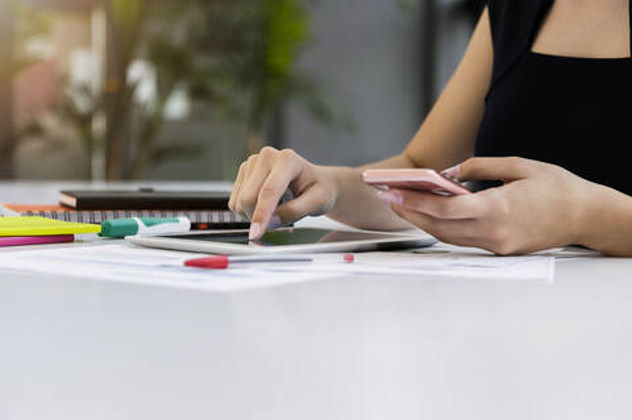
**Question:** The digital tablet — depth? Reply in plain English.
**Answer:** About 87.0 cm from the camera.

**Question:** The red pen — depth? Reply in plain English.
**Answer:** About 74.3 cm from the camera.

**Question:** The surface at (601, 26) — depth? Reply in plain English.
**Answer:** About 118.7 cm from the camera.

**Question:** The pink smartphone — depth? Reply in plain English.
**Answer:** About 76.7 cm from the camera.

